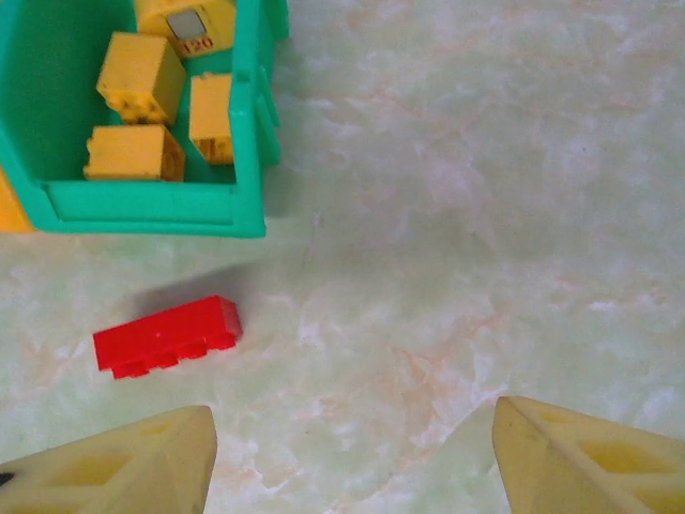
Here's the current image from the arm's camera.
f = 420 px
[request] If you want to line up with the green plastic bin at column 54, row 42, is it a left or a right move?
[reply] Left
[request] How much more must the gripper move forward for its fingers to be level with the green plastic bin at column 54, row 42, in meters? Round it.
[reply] 0.17 m
